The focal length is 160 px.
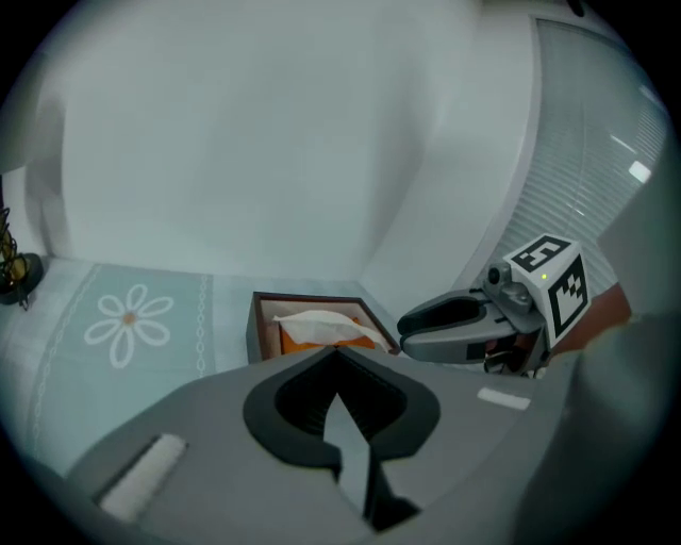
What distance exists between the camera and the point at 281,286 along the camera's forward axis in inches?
14.91

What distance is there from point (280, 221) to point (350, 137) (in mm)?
245

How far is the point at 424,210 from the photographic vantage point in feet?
1.446

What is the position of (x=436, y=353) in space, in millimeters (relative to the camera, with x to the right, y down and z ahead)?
(87, 75, 123)

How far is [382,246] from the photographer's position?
21.46 inches

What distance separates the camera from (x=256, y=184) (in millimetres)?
260

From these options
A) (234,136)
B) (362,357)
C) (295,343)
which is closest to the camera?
(362,357)

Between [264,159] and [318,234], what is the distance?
0.212 meters

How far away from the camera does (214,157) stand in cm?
19.1

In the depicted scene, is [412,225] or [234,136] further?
[412,225]

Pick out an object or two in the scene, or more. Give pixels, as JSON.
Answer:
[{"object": "box", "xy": [267, 320]}]

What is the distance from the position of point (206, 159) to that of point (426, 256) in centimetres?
54.8

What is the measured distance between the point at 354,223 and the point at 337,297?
24.9 centimetres

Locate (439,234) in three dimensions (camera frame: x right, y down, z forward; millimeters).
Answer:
(282, -104, 405)

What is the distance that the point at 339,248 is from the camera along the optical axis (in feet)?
1.530

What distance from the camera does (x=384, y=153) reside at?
0.360 meters

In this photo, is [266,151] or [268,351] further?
[266,151]

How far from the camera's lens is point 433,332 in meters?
0.127
